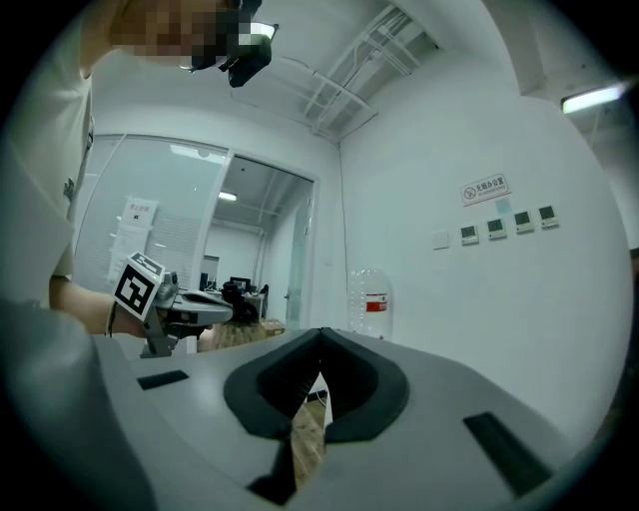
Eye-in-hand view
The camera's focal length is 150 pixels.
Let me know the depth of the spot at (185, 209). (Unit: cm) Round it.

97

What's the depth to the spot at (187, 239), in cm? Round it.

96

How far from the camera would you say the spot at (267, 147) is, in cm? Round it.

138

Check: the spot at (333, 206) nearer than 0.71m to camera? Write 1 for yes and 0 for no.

0

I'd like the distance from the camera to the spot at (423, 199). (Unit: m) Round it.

0.80

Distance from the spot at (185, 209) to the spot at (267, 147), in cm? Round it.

104

